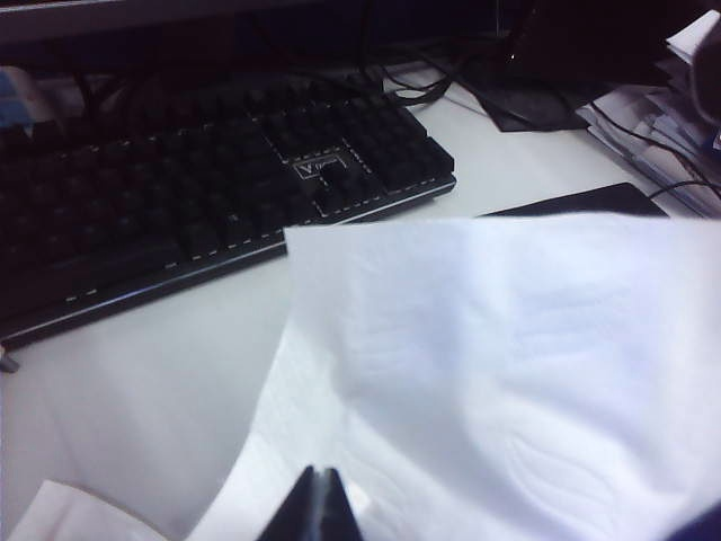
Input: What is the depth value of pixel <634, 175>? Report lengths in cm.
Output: 58.2 centimetres
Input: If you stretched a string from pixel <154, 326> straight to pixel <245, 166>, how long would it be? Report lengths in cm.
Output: 12.4 centimetres
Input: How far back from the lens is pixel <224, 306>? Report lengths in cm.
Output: 32.9 centimetres
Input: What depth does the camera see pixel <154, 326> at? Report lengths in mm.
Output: 306 millimetres
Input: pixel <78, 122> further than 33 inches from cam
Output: nope
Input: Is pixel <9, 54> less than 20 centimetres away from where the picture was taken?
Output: nope
